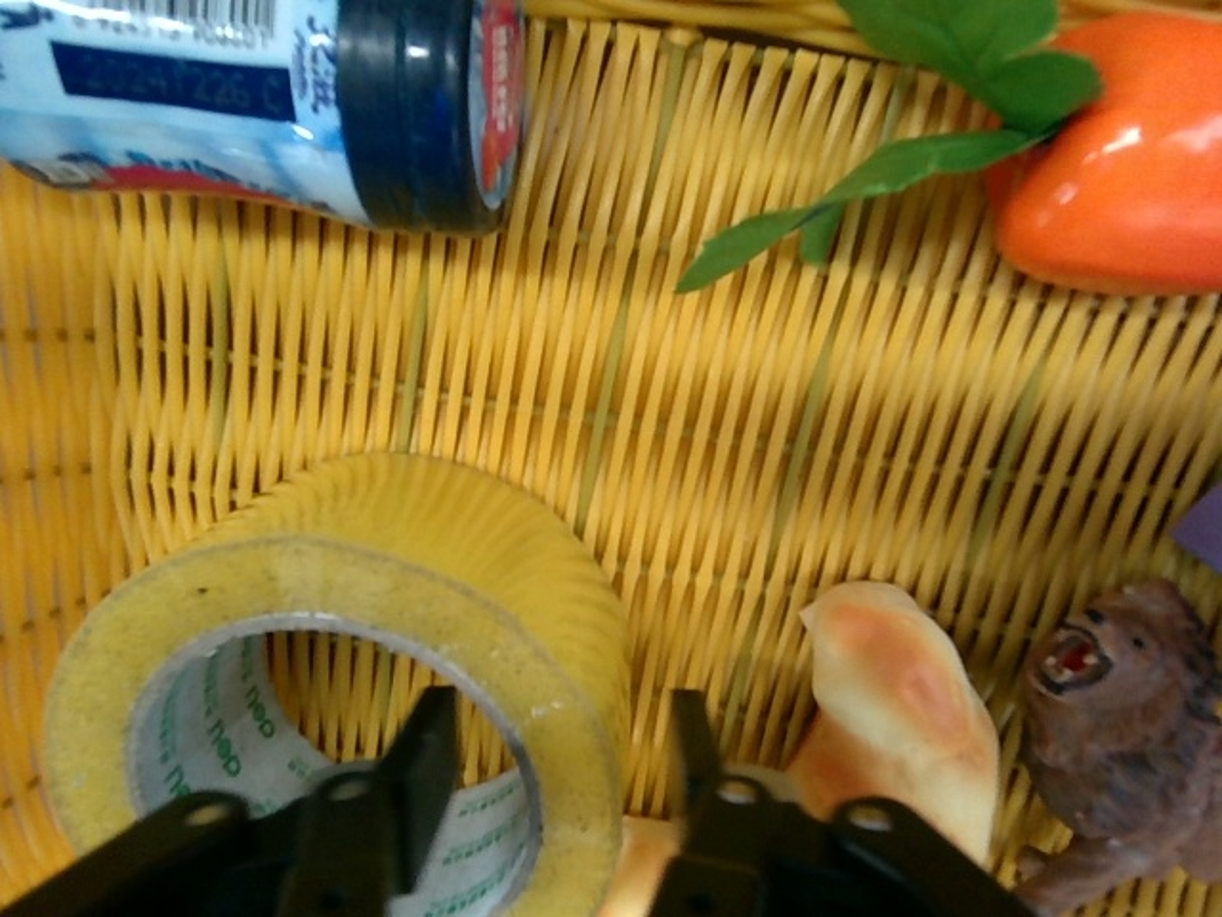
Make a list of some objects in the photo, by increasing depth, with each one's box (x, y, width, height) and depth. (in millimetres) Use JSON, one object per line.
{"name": "blue plastic bottle", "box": [0, 0, 523, 233], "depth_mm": 106}
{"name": "orange toy vegetable", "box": [987, 13, 235, 281], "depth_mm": 112}
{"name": "yellow tape roll", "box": [46, 455, 582, 462], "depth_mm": 139}
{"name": "brown bear figurine", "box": [1016, 581, 206, 334], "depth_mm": 144}
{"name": "toy bread", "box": [789, 583, 210, 281], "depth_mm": 150}
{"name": "toy bread", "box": [598, 816, 82, 101], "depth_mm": 182}

